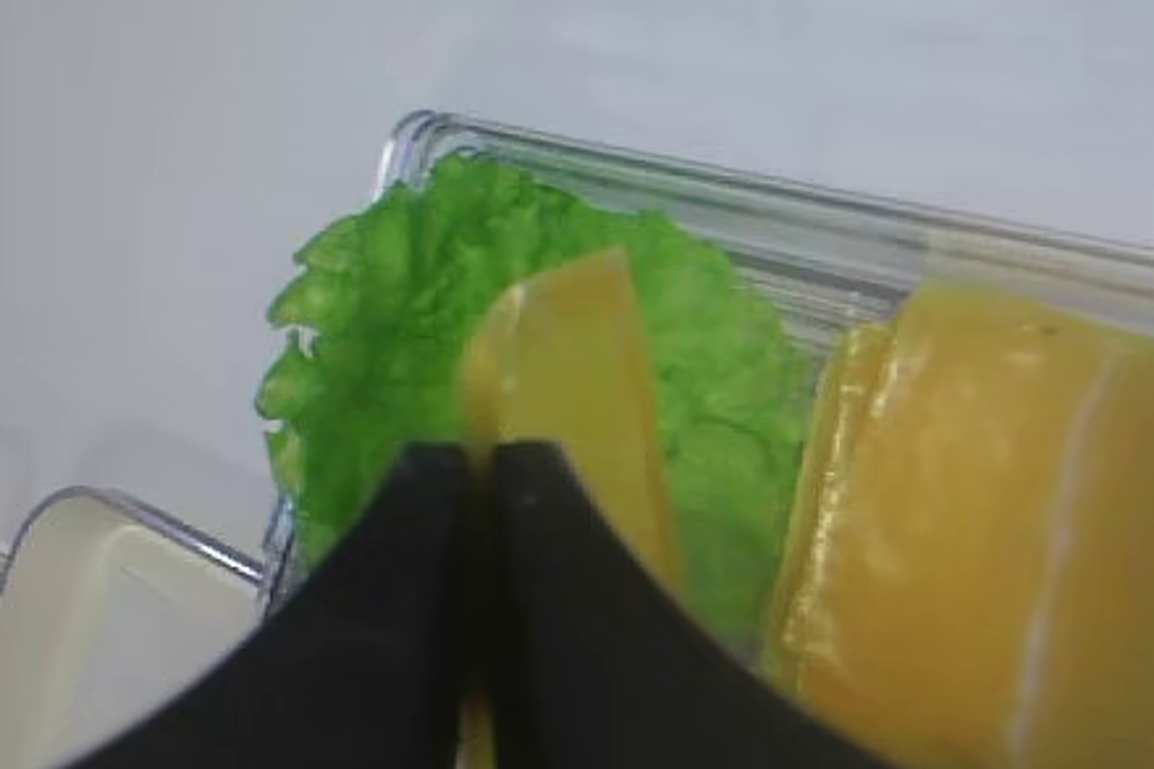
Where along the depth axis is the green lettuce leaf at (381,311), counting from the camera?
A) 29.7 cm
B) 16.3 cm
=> A
